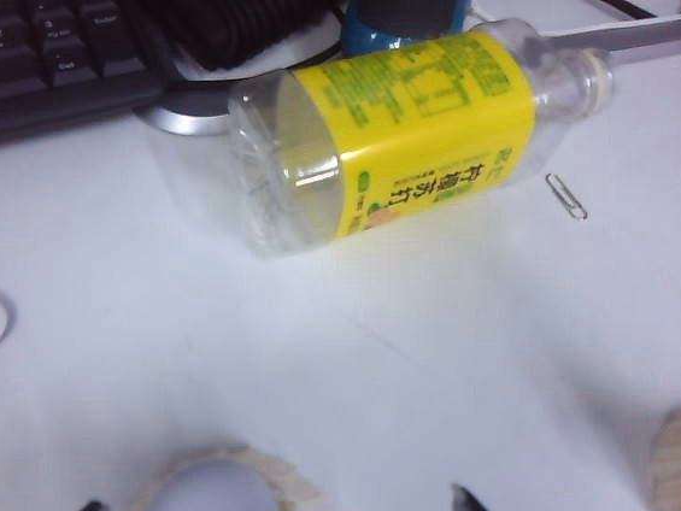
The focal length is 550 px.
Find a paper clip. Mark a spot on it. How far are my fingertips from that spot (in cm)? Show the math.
Where the fingertips would meet: at (279, 510), depth ≈ 9.5 cm
Paper clip: at (565, 194), depth ≈ 26.2 cm
Forward = object depth − fingertip depth = 26.2 − 9.5 = 16.7 cm
Right of the fingertips ≈ 12.0 cm
Down from the fingertips ≈ -8.4 cm
Total distance = √(forward² + right² + down²) = √(16.7² + 12.0² + (-8.4)²) = 22.2 cm
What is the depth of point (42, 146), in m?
0.232
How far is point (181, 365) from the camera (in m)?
0.196
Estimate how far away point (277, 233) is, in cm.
21.1
